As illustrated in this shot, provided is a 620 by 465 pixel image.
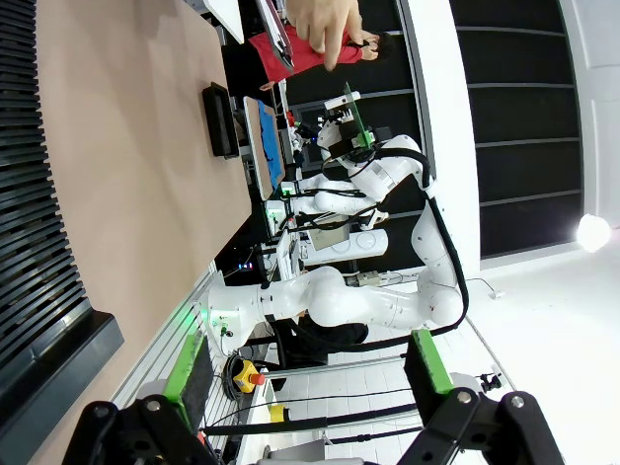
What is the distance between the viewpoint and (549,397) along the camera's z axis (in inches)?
103.29

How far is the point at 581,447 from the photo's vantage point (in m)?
1.979

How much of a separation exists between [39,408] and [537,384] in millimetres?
3890

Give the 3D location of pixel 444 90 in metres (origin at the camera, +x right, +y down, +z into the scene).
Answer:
(1.832, -1.945, 4.386)

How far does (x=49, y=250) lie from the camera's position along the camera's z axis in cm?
23.9

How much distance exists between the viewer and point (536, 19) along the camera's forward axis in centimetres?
404.7

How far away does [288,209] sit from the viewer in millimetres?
2136

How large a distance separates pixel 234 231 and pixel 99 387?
24.47 inches

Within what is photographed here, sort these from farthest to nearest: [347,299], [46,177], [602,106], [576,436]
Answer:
[602,106]
[576,436]
[347,299]
[46,177]

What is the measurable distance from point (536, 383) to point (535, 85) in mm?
4237

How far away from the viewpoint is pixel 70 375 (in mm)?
208

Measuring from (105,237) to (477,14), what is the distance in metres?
5.607

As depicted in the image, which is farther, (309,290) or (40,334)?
(309,290)

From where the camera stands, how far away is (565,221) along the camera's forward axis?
5.027 metres

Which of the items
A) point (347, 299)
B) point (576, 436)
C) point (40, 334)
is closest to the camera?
point (40, 334)

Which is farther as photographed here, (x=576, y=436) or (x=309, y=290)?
(x=576, y=436)

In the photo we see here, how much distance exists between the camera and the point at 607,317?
128.52 inches

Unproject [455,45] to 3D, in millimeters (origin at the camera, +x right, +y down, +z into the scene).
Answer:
(1991, -2571, 4173)

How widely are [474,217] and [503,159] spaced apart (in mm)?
1018

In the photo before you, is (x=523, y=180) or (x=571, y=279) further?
(x=523, y=180)

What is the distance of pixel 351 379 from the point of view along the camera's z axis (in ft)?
12.096

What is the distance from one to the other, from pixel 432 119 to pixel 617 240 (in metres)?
4.054

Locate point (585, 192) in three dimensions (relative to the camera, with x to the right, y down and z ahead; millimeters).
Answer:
(4677, -712, 4769)
